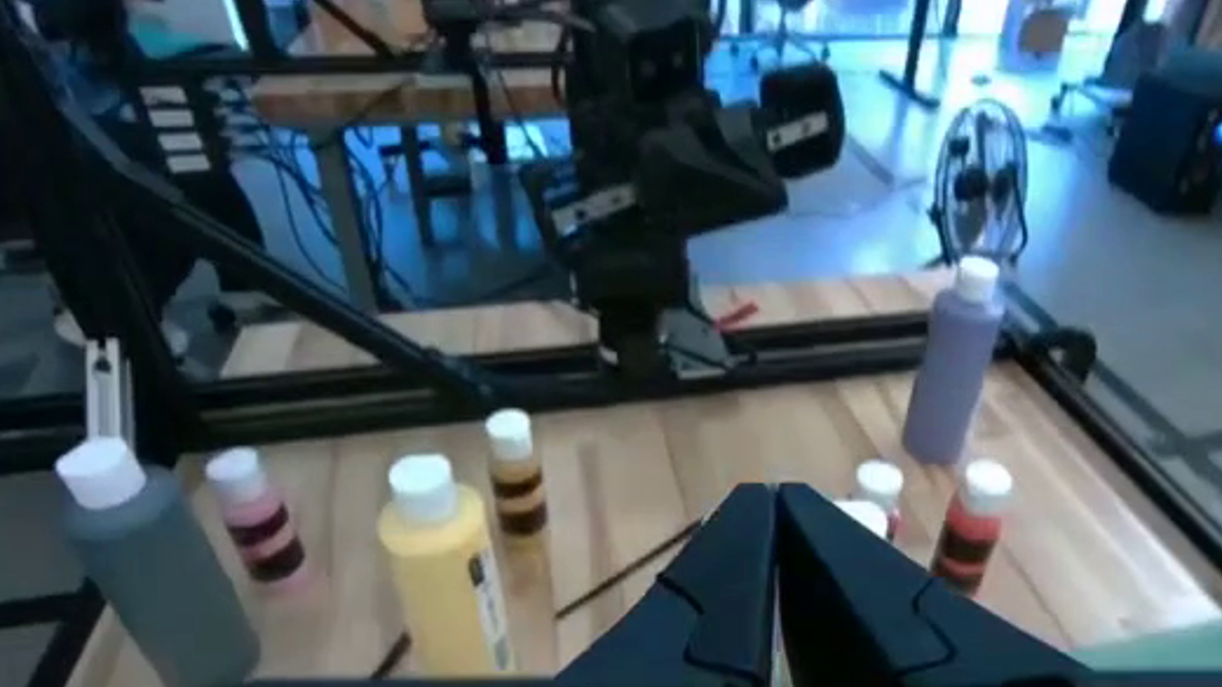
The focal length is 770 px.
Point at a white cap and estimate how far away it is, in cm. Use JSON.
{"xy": [102, 477], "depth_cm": 34.3}
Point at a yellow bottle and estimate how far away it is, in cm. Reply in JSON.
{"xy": [430, 526], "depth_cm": 34.9}
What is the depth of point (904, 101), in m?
4.255
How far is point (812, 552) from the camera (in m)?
0.084
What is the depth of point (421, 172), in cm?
270.4
